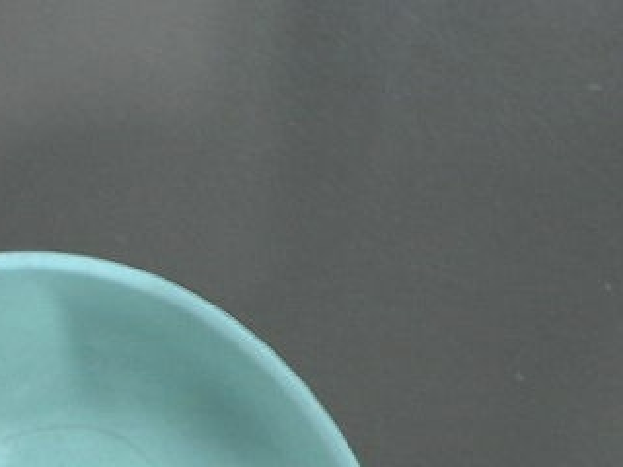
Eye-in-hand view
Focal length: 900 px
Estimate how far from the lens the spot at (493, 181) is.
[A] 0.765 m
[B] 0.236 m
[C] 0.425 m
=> B
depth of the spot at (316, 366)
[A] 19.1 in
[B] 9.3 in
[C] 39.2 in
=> B
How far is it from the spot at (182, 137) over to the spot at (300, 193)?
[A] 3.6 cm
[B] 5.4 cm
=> A
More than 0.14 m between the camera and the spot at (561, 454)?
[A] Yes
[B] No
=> A
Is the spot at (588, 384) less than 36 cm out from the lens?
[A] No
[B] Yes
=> B
